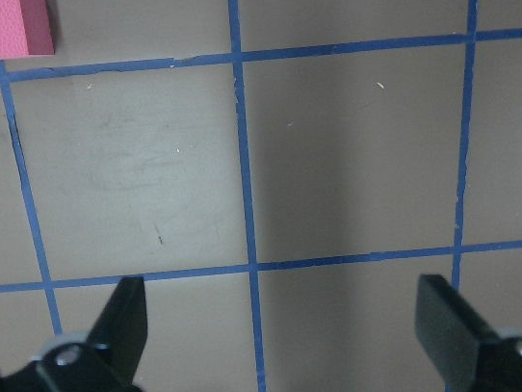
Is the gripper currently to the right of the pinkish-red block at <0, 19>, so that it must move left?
Yes
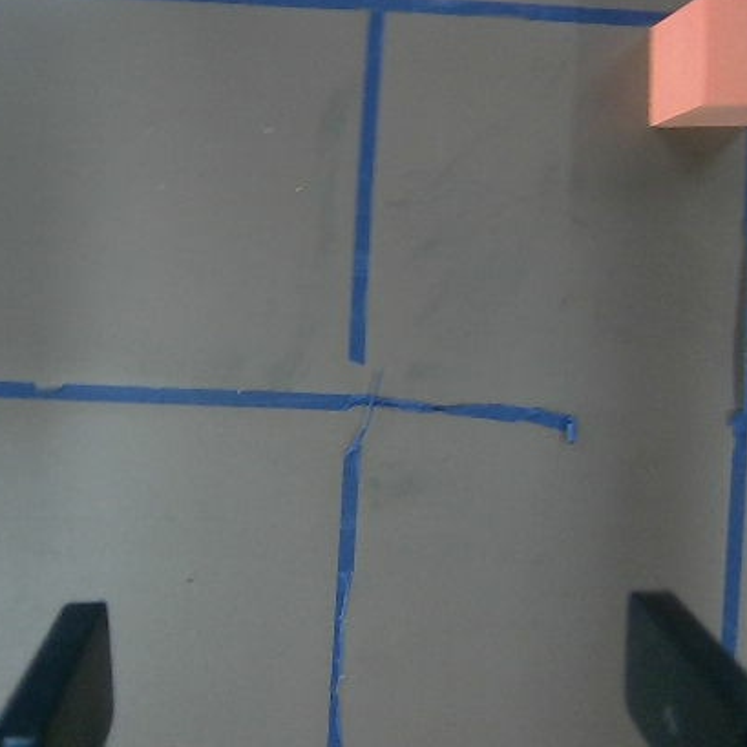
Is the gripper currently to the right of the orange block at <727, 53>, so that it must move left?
No
